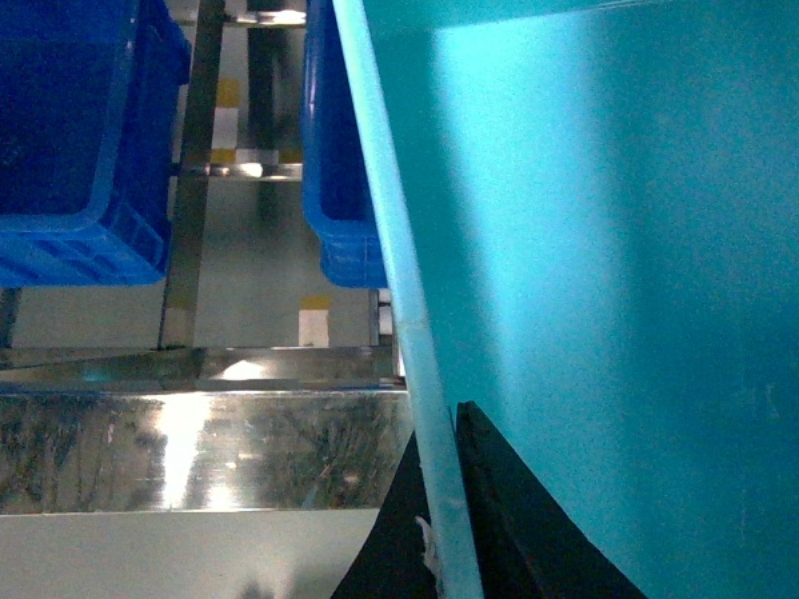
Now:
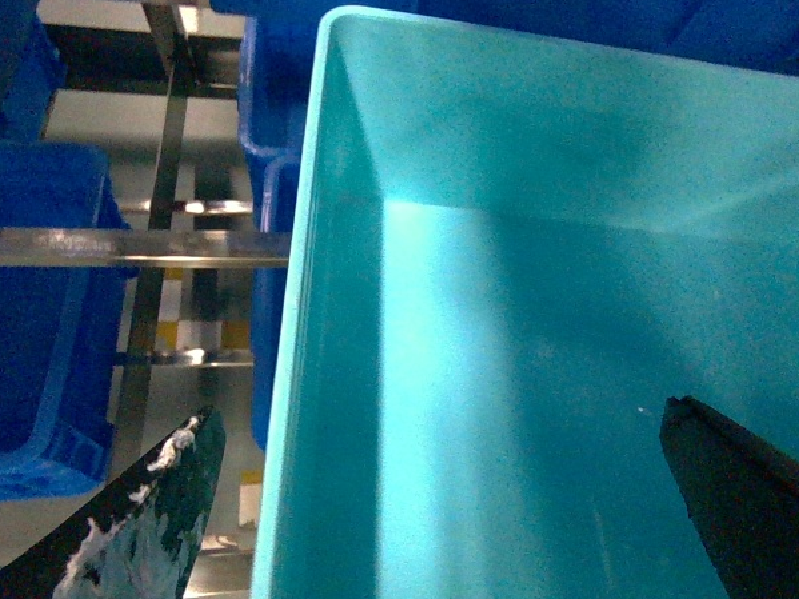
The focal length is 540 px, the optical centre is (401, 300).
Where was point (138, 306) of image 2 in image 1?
[190, 109]
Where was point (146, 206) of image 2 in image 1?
[193, 16]
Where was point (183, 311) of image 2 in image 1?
[240, 140]
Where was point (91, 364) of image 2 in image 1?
[145, 153]
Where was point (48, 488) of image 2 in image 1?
[118, 274]
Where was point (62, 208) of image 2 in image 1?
[107, 0]
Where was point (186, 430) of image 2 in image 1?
on the gripper
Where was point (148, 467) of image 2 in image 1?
on the gripper
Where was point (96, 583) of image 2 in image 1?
on the gripper
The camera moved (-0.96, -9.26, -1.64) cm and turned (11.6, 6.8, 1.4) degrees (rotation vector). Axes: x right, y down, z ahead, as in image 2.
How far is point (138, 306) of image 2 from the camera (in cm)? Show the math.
In image 1: (190, 109)
Lens distortion: small
With the camera's turn undone = (190, 109) rotated by (-11.6, -6.8, -1.4) degrees = (121, 224)
Parallax in y = 224 - 306 = -82 px
Pixels from centre = 224 - 300 = -76 px
Depth = (focal length * move down - pixels from centre * move ahead) / parallax = (540 * (-9.26) - (-76) * (-1.64)) / (-82) = (-5000.4 - 124.64) / (-82) = -5125.04 / (-82) = 62.5 cm
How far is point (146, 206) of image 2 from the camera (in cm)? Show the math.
In image 1: (193, 16)
Lens distortion: small
With the camera's turn undone = (193, 16) rotated by (-11.6, -6.8, -1.4) degrees = (130, 139)
Parallax in y = 139 - 206 = -67 px
Pixels from centre = 139 - 300 = -161 px
Depth = (focal length * move down - pixels from centre * move ahead) / parallax = (540 * (-9.26) - (-161) * (-1.64)) / (-67) = (-5000.4 - 264.04) / (-67) = -5264.44 / (-67) = 78.6 cm
